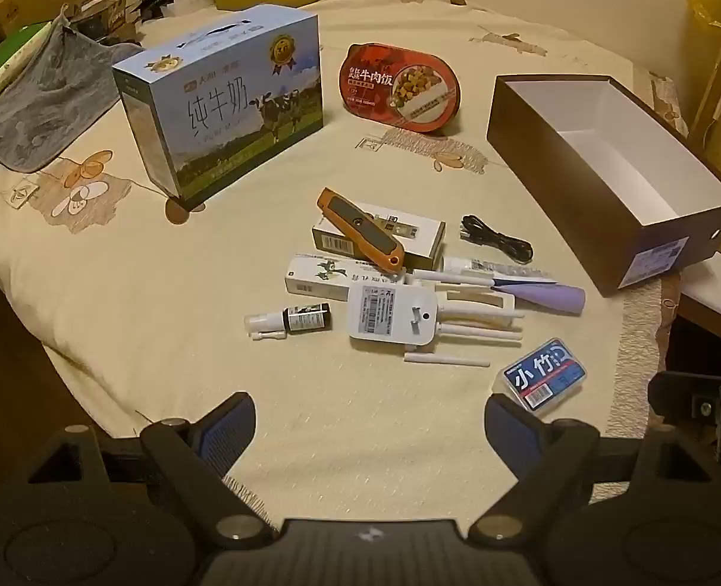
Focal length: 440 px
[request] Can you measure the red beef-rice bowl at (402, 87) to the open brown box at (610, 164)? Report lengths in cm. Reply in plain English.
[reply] distance from the red beef-rice bowl at (402, 87) to the open brown box at (610, 164) is roughly 37.9 cm
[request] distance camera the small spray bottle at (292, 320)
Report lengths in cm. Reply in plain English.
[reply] The small spray bottle at (292, 320) appears at a camera distance of 45.2 cm.
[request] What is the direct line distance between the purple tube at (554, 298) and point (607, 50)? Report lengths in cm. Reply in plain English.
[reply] The purple tube at (554, 298) and point (607, 50) sit about 100.3 cm from each other.
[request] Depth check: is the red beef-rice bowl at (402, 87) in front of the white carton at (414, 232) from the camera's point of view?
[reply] No.
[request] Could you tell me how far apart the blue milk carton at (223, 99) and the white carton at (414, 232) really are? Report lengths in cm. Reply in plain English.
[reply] The segment joining the blue milk carton at (223, 99) and the white carton at (414, 232) has a length of 30.3 cm.
